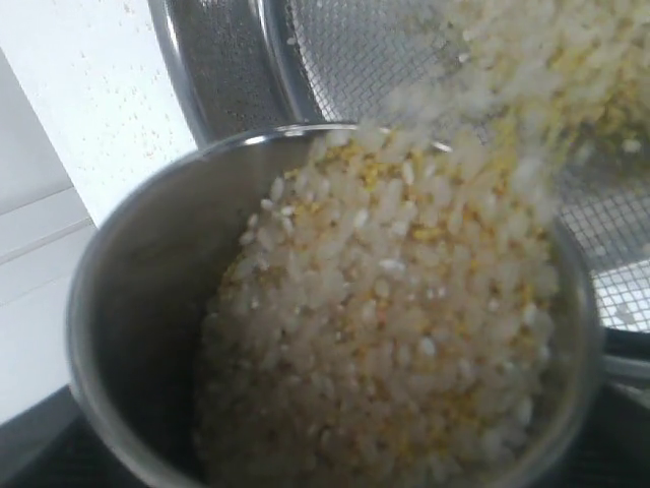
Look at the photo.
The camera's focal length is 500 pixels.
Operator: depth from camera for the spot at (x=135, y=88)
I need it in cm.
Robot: Depth: 28.1 cm.
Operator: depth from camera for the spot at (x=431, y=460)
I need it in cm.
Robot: It's about 6.5 cm away.
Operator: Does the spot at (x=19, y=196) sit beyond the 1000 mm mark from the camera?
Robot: No.
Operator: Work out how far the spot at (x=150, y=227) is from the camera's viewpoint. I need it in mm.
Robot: I'd say 92 mm.
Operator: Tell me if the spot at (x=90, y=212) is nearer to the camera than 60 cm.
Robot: Yes.
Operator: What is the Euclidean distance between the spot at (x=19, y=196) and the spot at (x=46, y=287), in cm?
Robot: That's roughly 14.1 cm.
